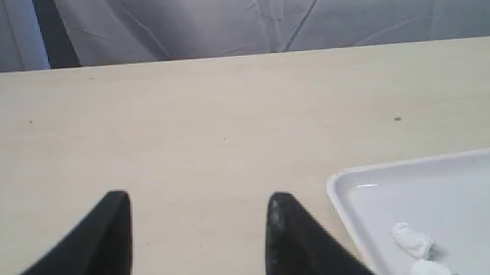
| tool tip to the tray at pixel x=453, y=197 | 34.2 cm. |
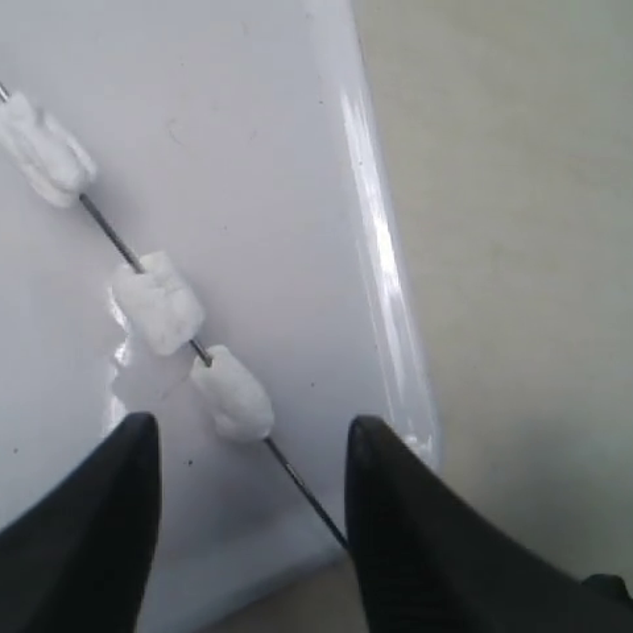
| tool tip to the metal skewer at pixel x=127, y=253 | 10.8 cm. |
